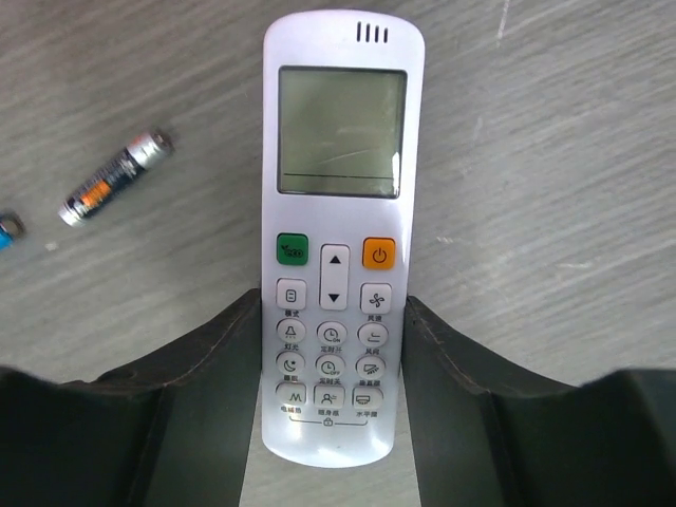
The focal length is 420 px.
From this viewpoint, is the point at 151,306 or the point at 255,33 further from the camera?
the point at 151,306

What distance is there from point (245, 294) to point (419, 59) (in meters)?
0.09

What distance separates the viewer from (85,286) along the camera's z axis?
15.2 cm

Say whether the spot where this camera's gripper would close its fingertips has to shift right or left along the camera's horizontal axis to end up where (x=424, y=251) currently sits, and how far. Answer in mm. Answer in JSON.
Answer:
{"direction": "right", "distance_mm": 33}

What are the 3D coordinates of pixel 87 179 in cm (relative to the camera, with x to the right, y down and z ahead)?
(-8.8, -2.6, 14.3)

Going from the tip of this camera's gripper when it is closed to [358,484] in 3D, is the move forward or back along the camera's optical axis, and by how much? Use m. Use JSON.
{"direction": "forward", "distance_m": 0.021}

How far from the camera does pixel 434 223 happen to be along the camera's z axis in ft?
0.48

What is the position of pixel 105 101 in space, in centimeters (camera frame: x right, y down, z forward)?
(-7.9, -5.1, 13.8)

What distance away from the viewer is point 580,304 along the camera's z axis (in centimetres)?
15.3

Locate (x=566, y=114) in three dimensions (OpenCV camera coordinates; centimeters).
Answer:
(7.7, -4.7, 13.8)

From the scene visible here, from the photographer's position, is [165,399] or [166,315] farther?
[166,315]

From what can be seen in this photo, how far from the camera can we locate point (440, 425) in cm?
9.0

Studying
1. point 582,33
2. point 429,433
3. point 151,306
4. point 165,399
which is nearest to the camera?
point 165,399

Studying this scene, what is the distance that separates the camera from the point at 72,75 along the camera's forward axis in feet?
0.45

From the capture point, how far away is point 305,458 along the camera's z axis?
0.459 ft

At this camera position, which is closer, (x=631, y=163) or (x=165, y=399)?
(x=165, y=399)

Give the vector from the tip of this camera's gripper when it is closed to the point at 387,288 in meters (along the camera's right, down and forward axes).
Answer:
(0.017, -0.007, -0.022)

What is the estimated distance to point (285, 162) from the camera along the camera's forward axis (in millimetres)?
121

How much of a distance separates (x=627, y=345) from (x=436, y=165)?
10.2 cm

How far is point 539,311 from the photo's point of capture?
15.3 cm

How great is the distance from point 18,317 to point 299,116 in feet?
0.43

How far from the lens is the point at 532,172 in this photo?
0.14m

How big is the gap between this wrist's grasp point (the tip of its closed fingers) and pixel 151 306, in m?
0.07

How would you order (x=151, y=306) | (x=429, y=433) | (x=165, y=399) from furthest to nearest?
(x=151, y=306) > (x=429, y=433) > (x=165, y=399)

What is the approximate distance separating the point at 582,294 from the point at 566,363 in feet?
0.09

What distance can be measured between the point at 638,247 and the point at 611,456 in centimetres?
13.7
